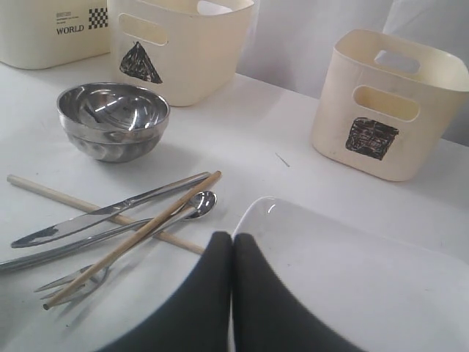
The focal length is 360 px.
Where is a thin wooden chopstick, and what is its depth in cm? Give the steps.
Location: (204, 185)
Endpoints: (44, 308), (220, 172)
Size in the image = sqrt((220 - 44)^2 + (308 - 172)^2) = 222 px
Actual size: about 22.9 cm
Depth = focal length * actual size / size in the image = 360 * 22.9 / 222 = 37.1 cm
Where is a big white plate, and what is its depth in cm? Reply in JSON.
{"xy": [393, 296], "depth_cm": 33.2}
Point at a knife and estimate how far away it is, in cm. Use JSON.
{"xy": [83, 221], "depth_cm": 34.1}
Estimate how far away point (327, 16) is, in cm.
68.7
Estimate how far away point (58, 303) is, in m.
0.273
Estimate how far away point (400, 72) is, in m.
0.601
